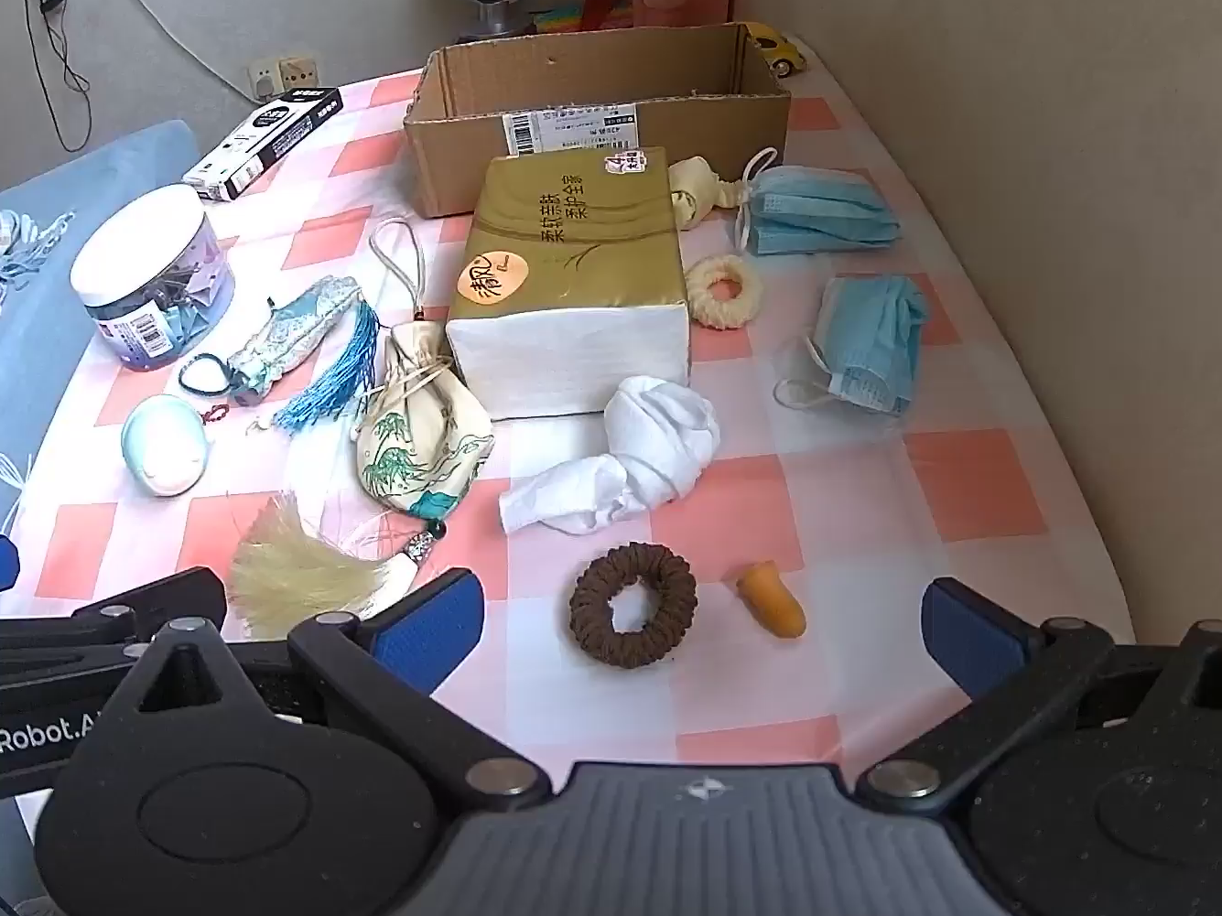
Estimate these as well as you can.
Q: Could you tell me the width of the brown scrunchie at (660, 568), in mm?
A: About 43 millimeters across.
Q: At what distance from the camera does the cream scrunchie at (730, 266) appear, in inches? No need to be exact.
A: Estimated at 14 inches.
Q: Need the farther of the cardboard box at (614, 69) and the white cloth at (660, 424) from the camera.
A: The cardboard box sits farther back.
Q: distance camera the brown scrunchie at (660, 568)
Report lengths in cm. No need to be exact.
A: Approximately 24 centimeters.
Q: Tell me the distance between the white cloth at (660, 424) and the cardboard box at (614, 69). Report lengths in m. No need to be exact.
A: Just about 0.34 meters.
